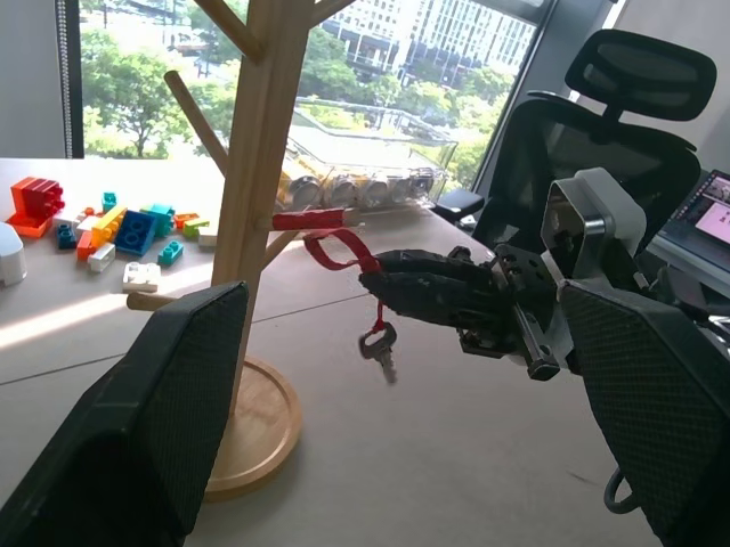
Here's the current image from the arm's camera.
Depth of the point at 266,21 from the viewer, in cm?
19

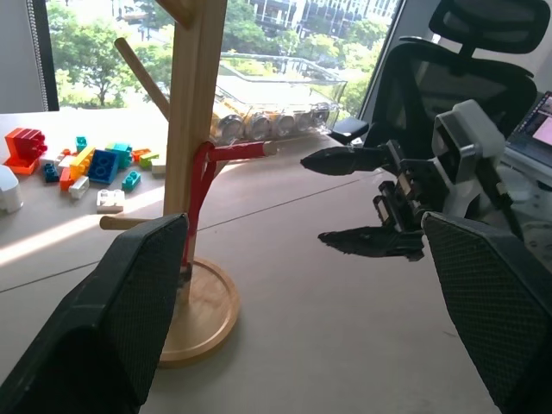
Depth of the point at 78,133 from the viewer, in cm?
56

